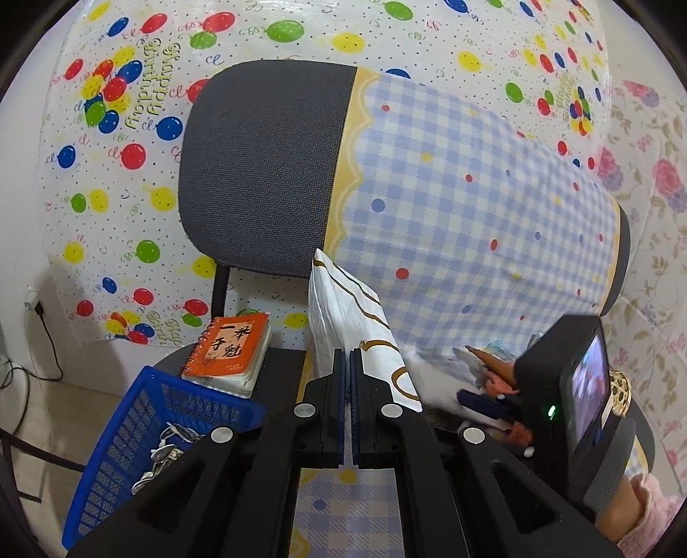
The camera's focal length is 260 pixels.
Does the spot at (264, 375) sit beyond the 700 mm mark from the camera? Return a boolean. false
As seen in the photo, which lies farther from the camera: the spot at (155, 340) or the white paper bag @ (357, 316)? Probably the spot at (155, 340).
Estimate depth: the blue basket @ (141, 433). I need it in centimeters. Roughly 13.6 cm.
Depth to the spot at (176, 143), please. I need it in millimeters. That's 284 mm.
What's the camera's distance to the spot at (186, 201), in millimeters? That's 255 mm.
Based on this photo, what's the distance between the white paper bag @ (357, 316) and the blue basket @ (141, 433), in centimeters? Looks like 19.1 cm.
